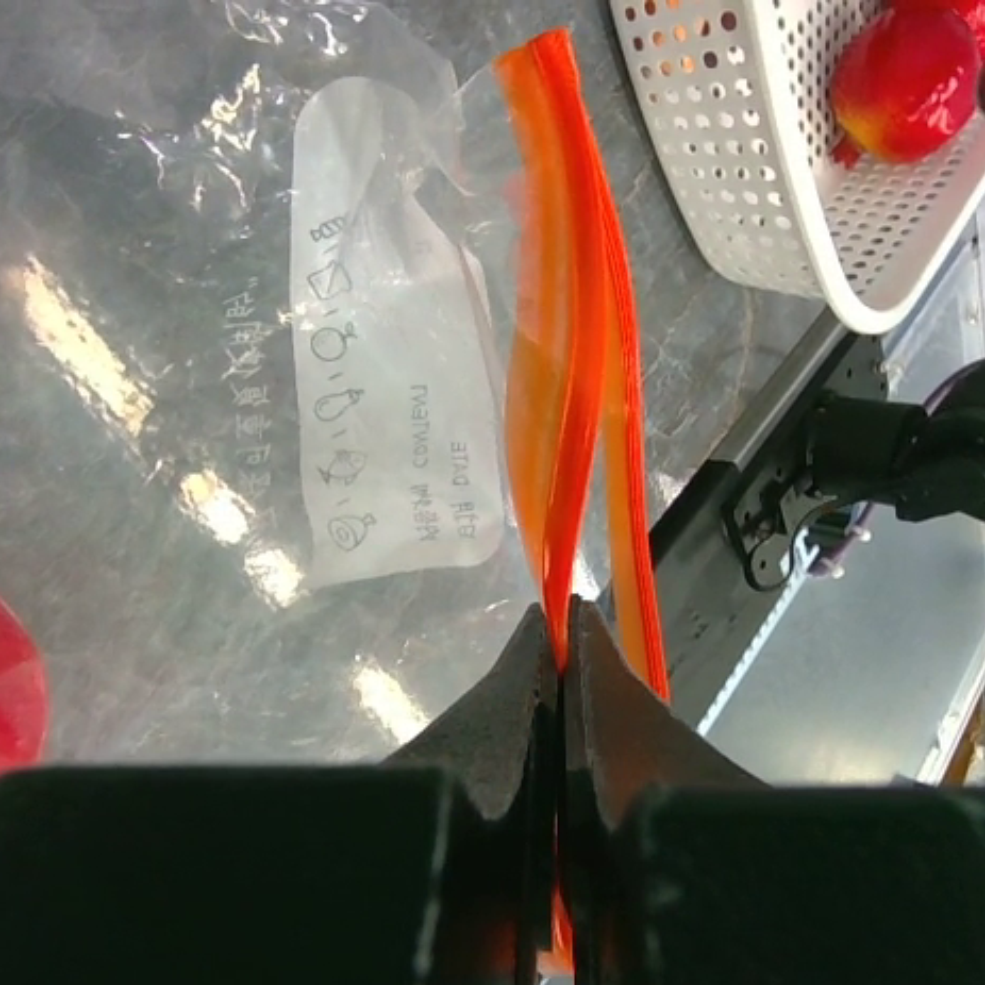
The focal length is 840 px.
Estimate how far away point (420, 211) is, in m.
0.29
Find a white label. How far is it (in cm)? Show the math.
Pixel: (401, 483)
Endpoints: (374, 81), (407, 572)
Size in the image = sqrt((407 - 374)^2 + (572 - 81)^2) = 492 px
Actual size ≈ 17.1 cm
Distance from the camera = focal length * actual size / size in the image = 840 * 17.1 / 492 = 29.2 cm
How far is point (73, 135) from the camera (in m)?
0.21
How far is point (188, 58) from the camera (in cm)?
23.0
